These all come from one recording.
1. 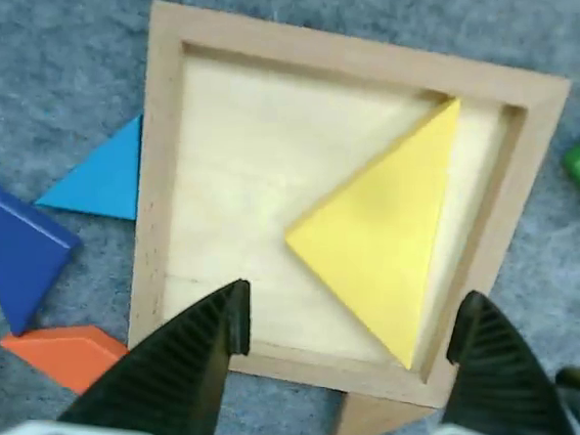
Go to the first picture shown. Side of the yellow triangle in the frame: right.
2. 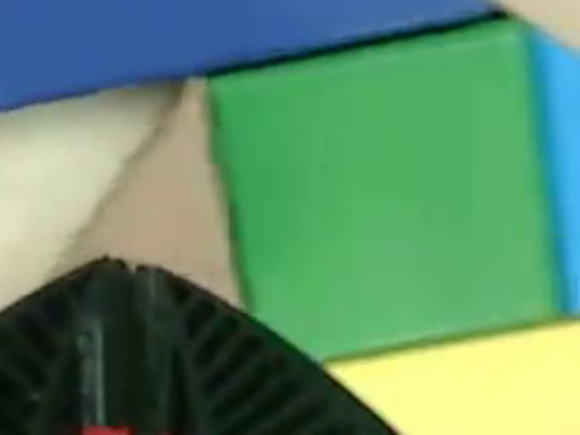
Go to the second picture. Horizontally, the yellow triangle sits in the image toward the right.
